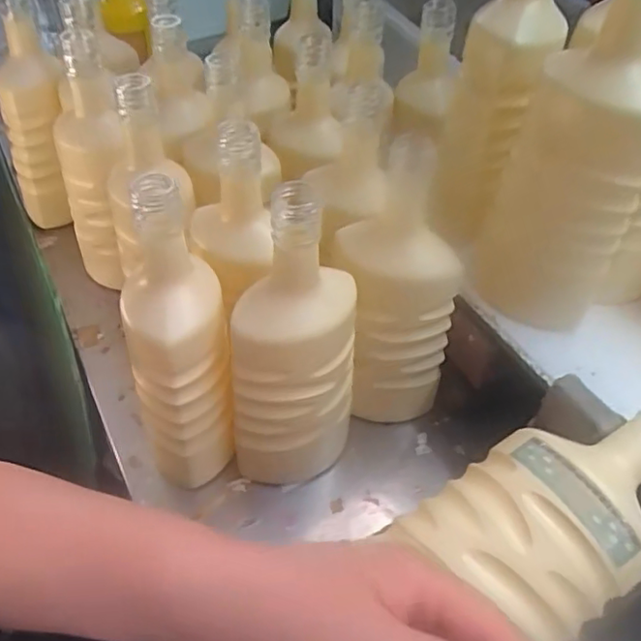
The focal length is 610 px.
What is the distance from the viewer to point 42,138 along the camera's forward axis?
60.6 centimetres

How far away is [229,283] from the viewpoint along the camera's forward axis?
0.455 m

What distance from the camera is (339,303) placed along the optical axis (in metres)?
0.397

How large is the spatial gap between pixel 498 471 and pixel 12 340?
805 mm

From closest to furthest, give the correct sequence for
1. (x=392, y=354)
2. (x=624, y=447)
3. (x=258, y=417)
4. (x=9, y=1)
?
(x=624, y=447) < (x=258, y=417) < (x=392, y=354) < (x=9, y=1)

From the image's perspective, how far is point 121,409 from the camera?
54.5 cm

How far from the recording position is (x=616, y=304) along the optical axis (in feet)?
1.595

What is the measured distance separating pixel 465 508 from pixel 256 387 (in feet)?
0.519

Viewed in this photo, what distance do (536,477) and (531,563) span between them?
0.046m

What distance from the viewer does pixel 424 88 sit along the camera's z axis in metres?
0.608

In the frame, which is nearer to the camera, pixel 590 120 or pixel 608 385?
pixel 590 120

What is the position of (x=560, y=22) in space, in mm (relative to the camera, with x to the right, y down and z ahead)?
(167, -208, 438)

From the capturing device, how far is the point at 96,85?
0.512 metres

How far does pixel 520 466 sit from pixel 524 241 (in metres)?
0.184

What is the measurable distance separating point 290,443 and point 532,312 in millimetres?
212

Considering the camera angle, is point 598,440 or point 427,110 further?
point 427,110

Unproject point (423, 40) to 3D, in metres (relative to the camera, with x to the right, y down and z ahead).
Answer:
(0.096, -0.262, 0.581)

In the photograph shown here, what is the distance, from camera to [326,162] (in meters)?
0.525

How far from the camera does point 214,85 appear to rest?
1.580ft

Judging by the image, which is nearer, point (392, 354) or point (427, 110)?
point (392, 354)

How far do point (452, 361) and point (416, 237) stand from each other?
0.435 ft

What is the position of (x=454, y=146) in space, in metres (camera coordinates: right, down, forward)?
(0.105, -0.137, 0.488)

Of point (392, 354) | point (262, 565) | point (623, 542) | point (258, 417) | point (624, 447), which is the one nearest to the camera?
point (262, 565)
